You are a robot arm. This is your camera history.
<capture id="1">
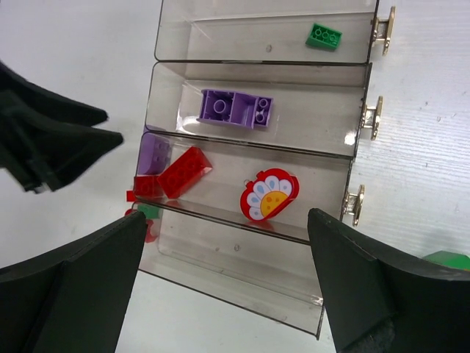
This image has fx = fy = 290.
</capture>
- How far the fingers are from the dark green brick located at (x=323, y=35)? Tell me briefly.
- Estimated at 251 millimeters.
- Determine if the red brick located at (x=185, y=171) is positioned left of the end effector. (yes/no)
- Yes
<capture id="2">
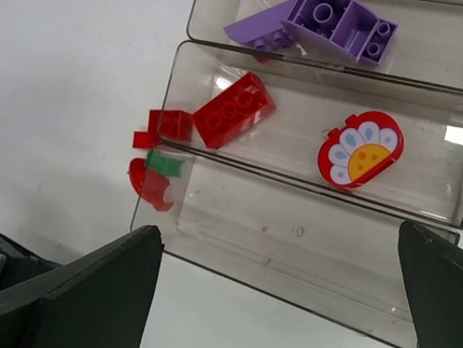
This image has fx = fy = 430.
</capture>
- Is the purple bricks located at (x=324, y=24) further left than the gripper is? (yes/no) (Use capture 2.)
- No
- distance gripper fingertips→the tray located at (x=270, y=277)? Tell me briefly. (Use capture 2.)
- 211 millimeters in a straight line.
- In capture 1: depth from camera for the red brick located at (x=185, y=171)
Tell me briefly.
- 350 millimeters from the camera.
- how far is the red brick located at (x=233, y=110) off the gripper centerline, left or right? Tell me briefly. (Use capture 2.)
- Around 44 millimeters to the left.
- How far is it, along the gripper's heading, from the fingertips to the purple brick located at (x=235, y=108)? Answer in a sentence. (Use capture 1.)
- I'd say 154 millimeters.
